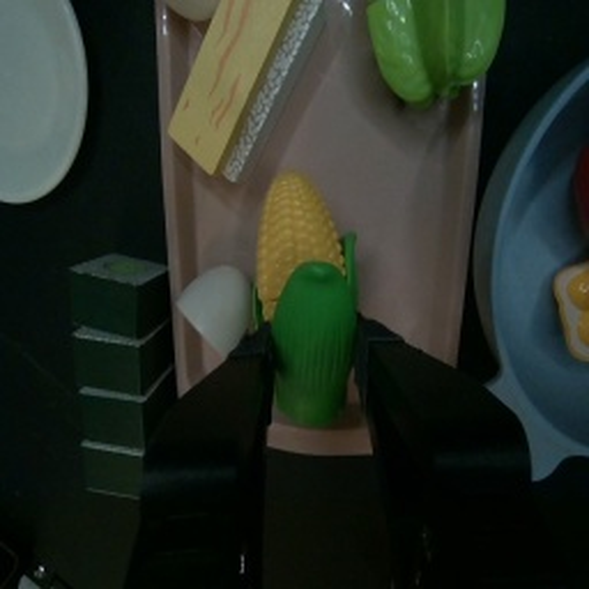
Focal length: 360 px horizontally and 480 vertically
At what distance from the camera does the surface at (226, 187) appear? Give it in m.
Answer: I'd say 0.197 m.
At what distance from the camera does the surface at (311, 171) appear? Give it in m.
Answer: I'd say 0.193 m.
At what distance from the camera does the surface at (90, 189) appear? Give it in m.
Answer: I'd say 0.213 m.
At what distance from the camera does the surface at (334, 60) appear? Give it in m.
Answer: I'd say 0.182 m.
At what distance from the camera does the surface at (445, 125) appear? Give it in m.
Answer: I'd say 0.181 m.
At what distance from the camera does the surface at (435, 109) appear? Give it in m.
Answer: I'd say 0.179 m.
